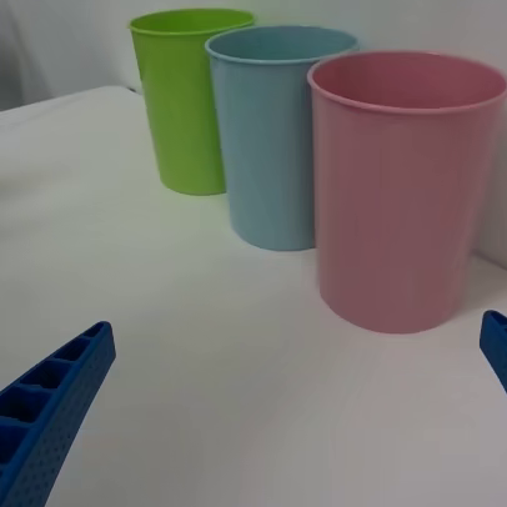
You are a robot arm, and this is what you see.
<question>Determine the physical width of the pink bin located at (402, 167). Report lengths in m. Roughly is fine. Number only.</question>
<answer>0.14</answer>
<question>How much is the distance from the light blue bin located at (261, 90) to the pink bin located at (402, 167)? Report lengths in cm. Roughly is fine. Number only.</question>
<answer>17</answer>
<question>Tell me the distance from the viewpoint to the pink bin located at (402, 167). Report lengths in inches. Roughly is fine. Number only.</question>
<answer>14</answer>
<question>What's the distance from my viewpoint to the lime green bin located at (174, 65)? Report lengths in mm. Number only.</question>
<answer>583</answer>
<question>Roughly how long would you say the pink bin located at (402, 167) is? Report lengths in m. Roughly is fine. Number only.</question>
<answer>0.26</answer>
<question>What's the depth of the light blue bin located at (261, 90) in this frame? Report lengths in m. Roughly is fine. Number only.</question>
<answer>0.47</answer>
